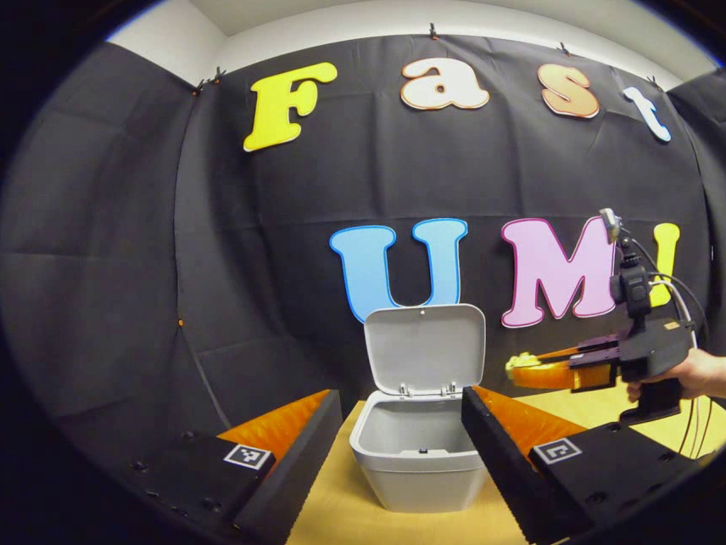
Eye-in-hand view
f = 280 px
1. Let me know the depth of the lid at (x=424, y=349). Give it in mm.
431
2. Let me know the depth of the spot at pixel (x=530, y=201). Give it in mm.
548
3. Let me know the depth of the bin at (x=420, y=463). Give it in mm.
258
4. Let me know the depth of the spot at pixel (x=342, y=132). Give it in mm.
644
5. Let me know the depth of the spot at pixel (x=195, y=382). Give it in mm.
674
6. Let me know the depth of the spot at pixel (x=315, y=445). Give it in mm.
97
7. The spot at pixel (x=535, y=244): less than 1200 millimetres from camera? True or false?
True
